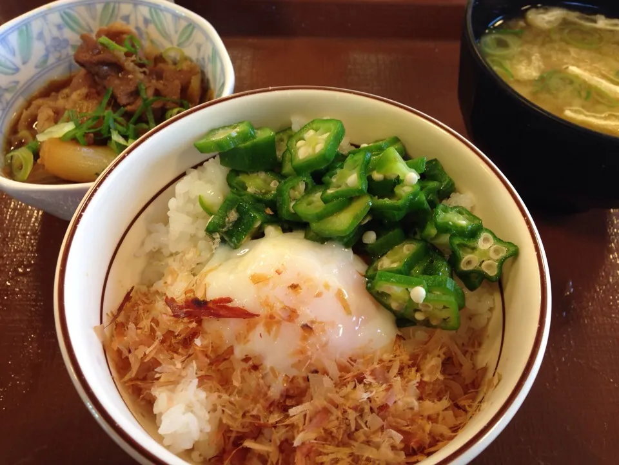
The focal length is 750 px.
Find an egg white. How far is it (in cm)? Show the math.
Position in the image: (296, 304)
Opposite edges: (199, 277), (396, 331)
Size in pixels = sqrt((396 - 199)^2 + (331 - 277)^2) = 204 px
True size: about 6.2 cm
Distance from the camera = focal length * true size / size in pixels = 750 * 6.2 / 204 = 22.8 cm
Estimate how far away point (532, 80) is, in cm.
28.0
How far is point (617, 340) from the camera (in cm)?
25.7
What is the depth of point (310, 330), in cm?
22.3
